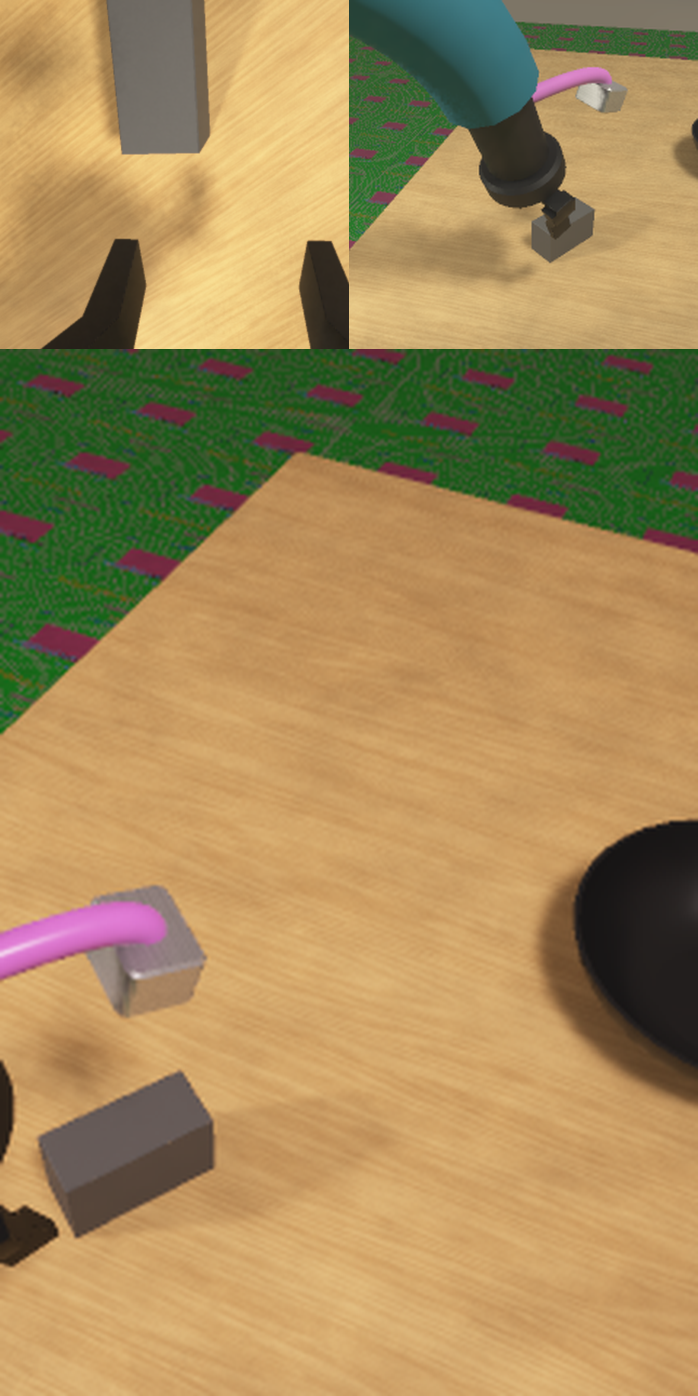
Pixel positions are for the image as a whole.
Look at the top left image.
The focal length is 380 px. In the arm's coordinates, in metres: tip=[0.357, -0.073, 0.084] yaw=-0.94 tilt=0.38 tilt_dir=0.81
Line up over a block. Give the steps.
Block: at (159, 56)
Going straight down, the gripper lands at: (234, 178)
Offset right in the image ≈ -0.029 m
Offset up in the image ≈ 0.062 m
Image right, in the arm's axes = (cos(yaw), sin(yaw)) = (cos(-0.94), sin(-0.94)) = (0.590, -0.808)
Image up, in the arm's axes = (-sin(yaw), cos(yaw)) = (0.808, 0.590)
Move = offset right × image right + offset up × image up = -0.029 × (0.590, -0.808) + 0.062 × (0.808, 0.590) = (0.033, 0.060) m
Goal = tip + move = (0.357, -0.073) + (0.033, 0.060) = (0.390, -0.013) m
Distance to move = √(0.033² + 0.060²) = 0.068 m
Lined up already (within 0.02 m)? 0.068 ≥ 0.02, so no
